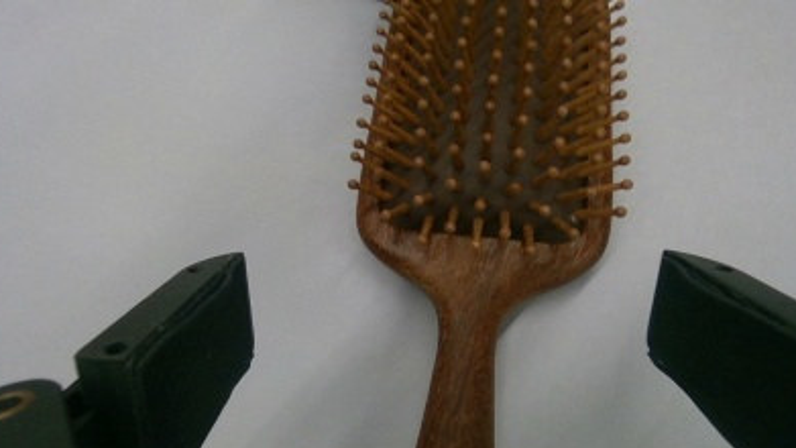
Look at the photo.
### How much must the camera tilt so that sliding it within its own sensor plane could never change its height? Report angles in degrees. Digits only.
23

